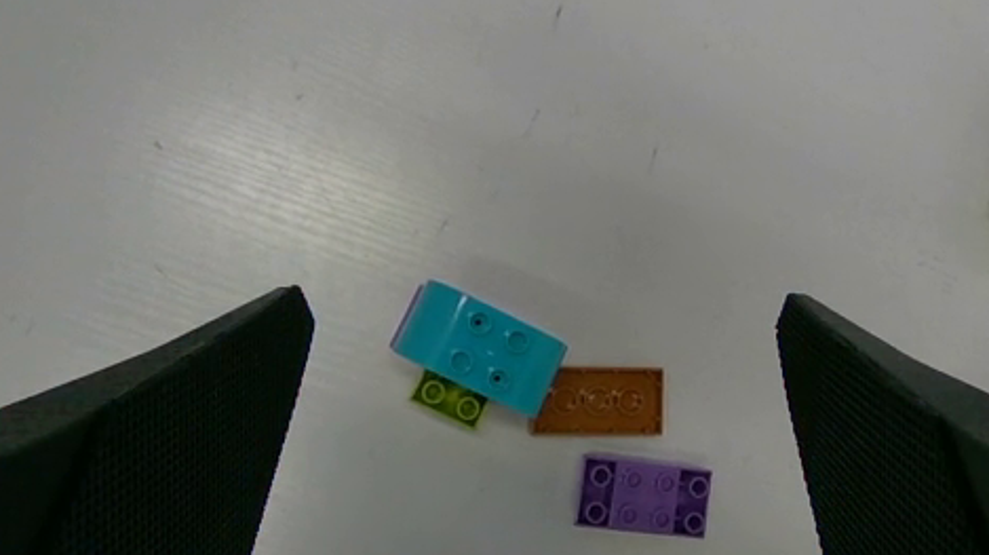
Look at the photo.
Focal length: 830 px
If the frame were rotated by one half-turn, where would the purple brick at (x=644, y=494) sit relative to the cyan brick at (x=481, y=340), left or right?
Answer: Left.
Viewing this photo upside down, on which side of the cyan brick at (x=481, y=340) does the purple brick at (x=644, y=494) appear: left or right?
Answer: Left.
